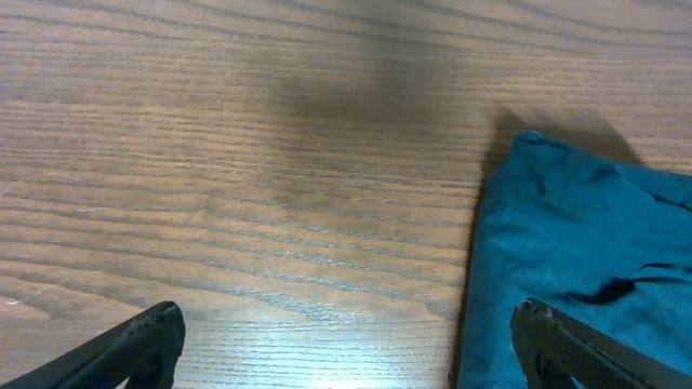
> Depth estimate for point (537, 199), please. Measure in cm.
approx. 20.1cm
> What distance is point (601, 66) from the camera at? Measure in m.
approx. 0.260m
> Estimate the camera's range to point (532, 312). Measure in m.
approx. 0.086m
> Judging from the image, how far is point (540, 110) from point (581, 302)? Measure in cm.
approx. 13.3cm
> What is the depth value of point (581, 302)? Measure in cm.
approx. 20.8cm
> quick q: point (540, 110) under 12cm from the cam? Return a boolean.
false
